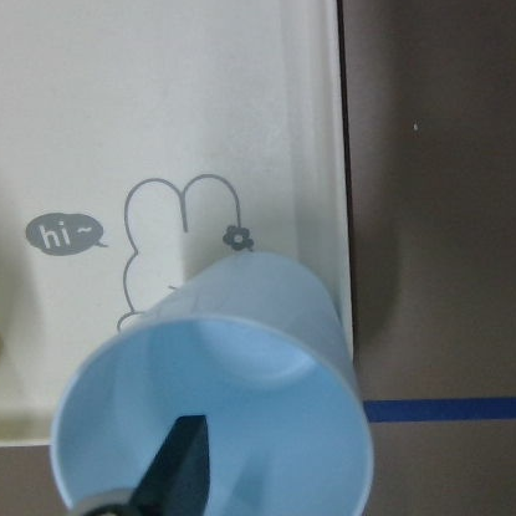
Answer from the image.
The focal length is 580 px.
Input: Along the gripper's forward direction, how far do the fingertips have left to the cup at x=244, y=348?
Output: Approx. 5.7 centimetres
Input: Is the cup at x=244, y=348 to your left, gripper-wise? Return a boolean.
Output: True
